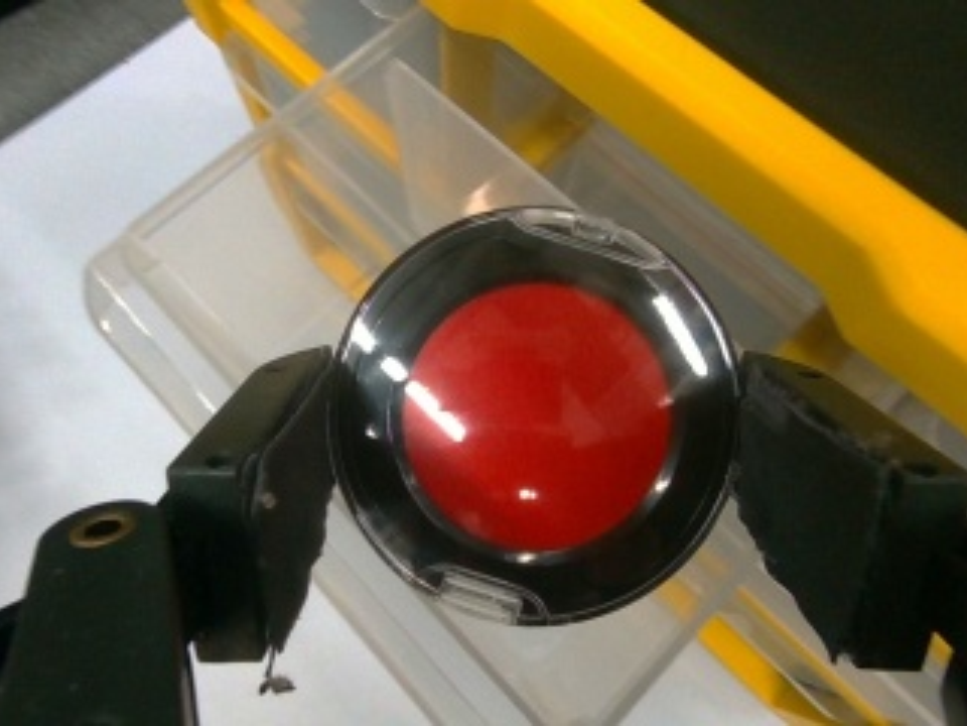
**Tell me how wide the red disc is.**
3.4 cm

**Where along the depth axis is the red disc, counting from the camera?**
8.4 cm

